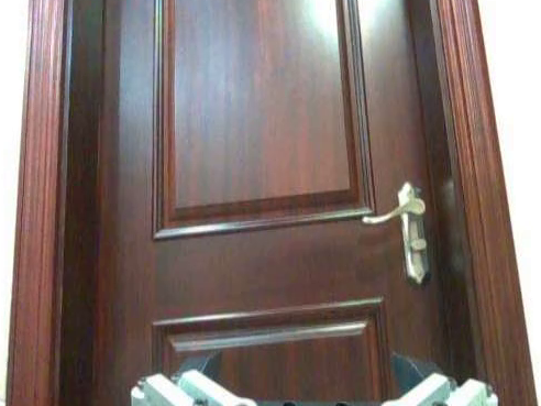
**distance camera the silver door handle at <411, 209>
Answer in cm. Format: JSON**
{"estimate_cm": 67.1}

